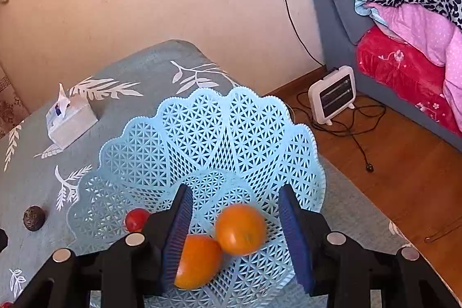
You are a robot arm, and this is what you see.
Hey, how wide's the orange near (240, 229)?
3.6 cm
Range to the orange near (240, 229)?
15.4 cm
